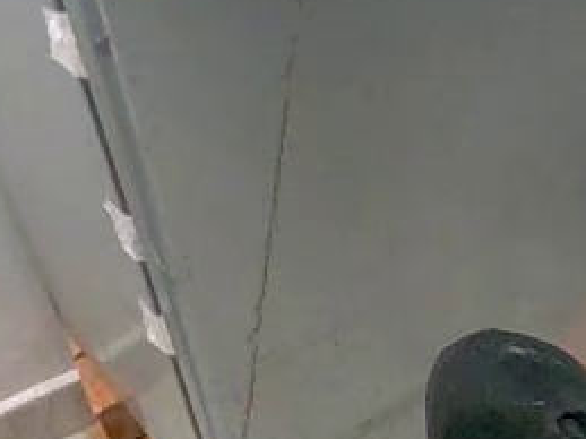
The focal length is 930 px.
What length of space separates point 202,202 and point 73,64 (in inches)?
3.96

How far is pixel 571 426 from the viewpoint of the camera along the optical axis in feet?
0.26

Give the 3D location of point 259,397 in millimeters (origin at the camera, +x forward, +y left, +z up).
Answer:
(596, 22, -116)

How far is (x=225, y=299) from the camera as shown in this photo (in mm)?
545

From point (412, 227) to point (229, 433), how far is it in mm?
178

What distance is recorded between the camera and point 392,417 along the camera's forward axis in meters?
0.69

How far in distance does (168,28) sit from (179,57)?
0.64 inches

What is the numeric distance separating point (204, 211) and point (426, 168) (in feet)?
0.51

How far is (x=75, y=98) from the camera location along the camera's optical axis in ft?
1.65

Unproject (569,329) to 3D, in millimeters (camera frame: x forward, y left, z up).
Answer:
(772, -217, -90)

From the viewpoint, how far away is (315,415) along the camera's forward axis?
0.63m

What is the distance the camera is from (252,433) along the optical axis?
60.9 cm

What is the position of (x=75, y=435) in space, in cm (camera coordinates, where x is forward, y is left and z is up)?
(110.5, 27.0, -26.9)

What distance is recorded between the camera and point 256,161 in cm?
51.6

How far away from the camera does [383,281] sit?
24.15 inches

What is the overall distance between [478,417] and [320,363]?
0.53 meters

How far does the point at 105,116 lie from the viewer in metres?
0.48
